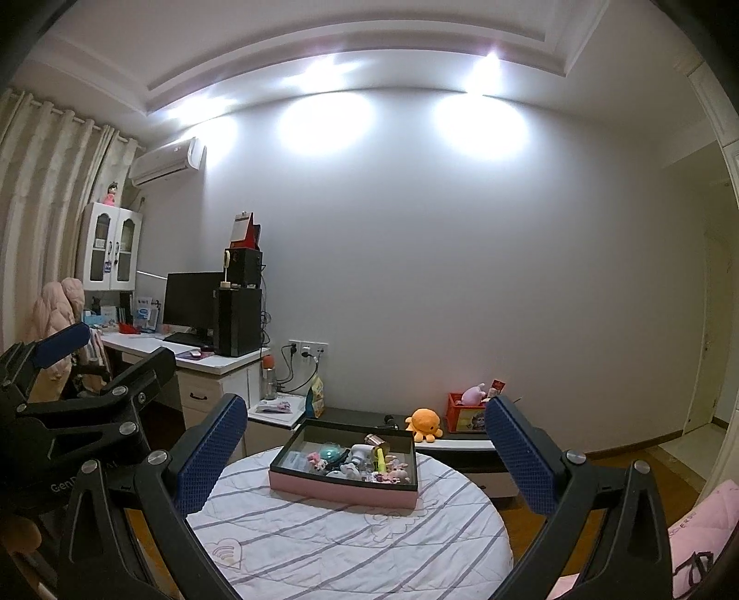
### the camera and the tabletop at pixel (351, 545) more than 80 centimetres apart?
No.

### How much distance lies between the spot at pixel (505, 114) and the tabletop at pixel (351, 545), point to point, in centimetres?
226.0 centimetres.

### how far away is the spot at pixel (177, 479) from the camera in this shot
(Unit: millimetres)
62 millimetres.

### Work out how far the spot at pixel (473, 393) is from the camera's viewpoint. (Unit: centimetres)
138.9 centimetres.

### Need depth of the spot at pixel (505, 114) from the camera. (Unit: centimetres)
140.1 centimetres.

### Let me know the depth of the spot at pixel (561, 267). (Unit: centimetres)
143.1 centimetres.

